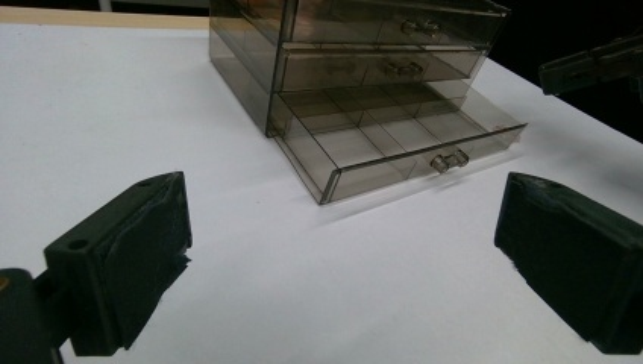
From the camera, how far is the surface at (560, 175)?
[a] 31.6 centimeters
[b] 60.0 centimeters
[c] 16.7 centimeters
a
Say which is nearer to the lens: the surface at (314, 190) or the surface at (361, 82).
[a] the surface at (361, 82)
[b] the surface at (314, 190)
b
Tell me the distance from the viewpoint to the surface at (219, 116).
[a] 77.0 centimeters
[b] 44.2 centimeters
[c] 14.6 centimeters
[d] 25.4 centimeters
d
